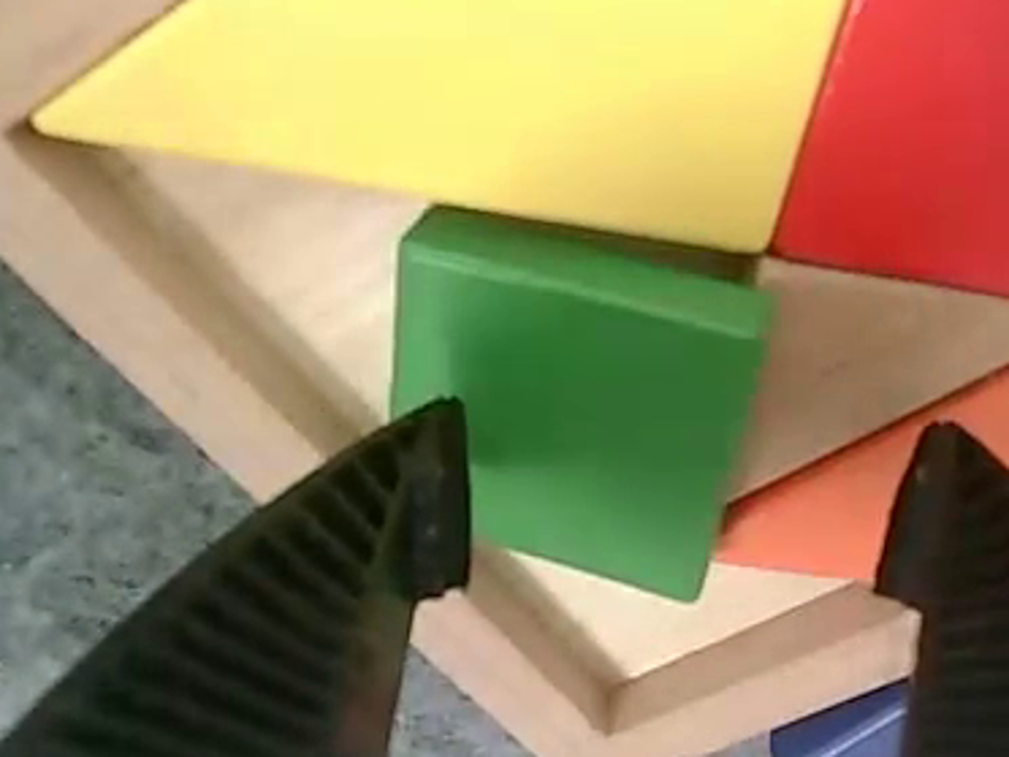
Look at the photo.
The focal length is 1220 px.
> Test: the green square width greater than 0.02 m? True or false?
true
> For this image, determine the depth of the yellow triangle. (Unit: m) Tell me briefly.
Roughly 0.112 m.
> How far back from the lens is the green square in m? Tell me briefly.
Somewhere near 0.127 m.
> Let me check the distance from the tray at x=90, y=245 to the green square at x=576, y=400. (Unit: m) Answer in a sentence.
My estimate is 0.052 m.
